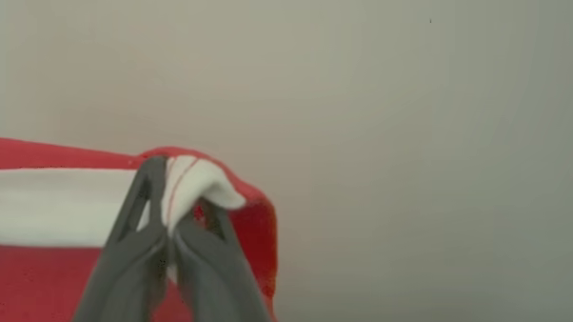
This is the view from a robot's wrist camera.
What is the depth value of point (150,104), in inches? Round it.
14 in
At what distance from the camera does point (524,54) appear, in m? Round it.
0.31 m
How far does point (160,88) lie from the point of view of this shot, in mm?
357 mm
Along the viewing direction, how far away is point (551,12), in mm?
295 mm
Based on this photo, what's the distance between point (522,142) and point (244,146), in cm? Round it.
18 cm
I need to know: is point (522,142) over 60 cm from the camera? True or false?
False
